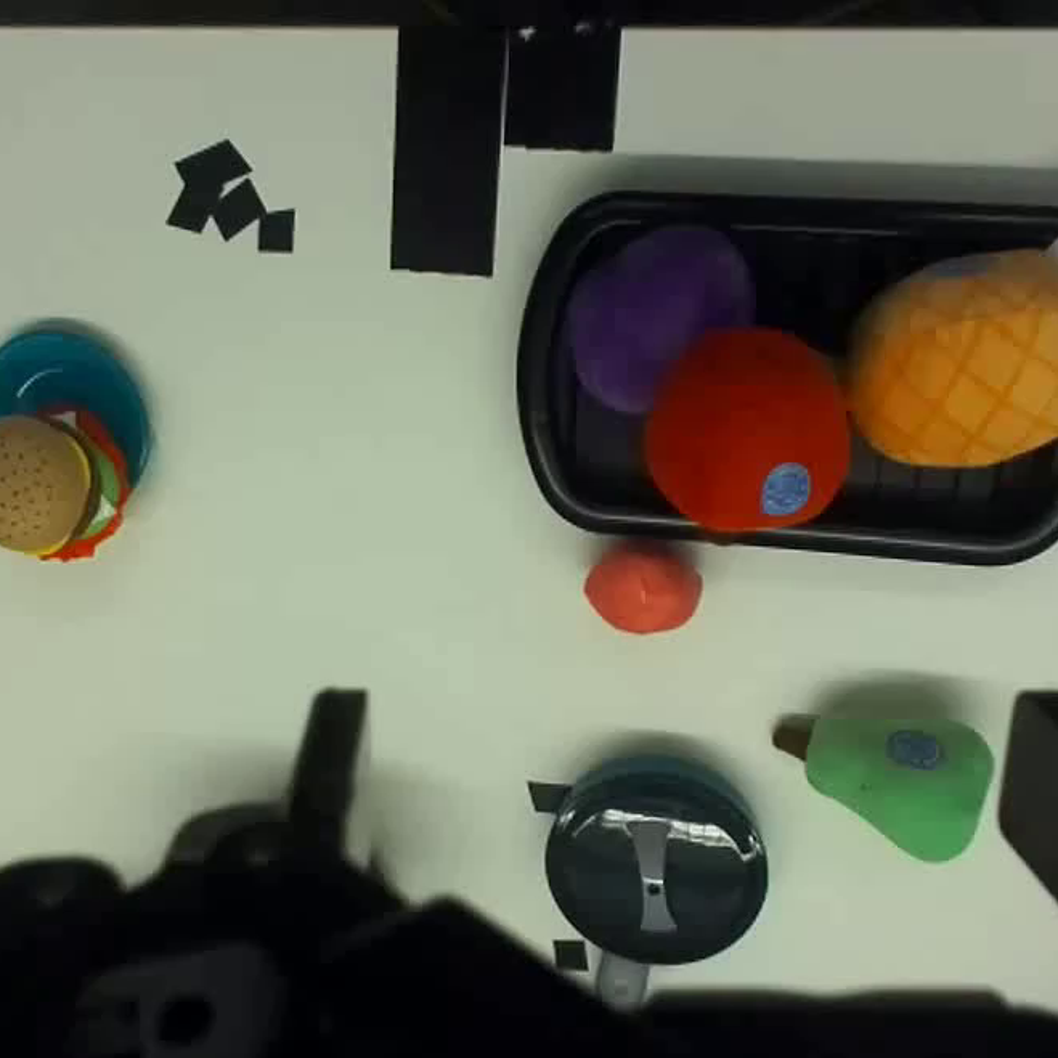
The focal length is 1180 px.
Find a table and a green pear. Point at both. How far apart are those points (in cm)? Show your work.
Table: at (321, 609), depth ≈ 63.0 cm
Green pear: at (904, 782), depth ≈ 53.4 cm
Offset across the image ≈ 28.5 cm
Depth offset = 63.0 - 53.4 = 9.6 cm
Straight-line distance = √(offset across the image² + depth offset²) = √(28.5² + 9.6²) = 30.1 cm
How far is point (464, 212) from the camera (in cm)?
54.9
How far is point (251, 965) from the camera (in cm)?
10.9
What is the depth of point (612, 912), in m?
0.618
